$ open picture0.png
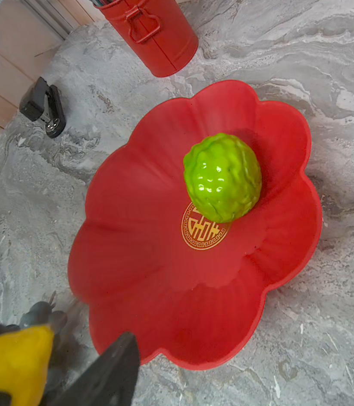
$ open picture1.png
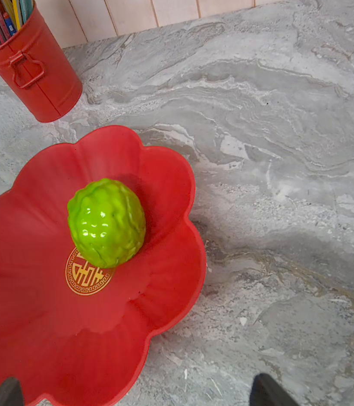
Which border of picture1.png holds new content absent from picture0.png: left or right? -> right
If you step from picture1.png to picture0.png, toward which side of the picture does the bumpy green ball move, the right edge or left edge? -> right edge
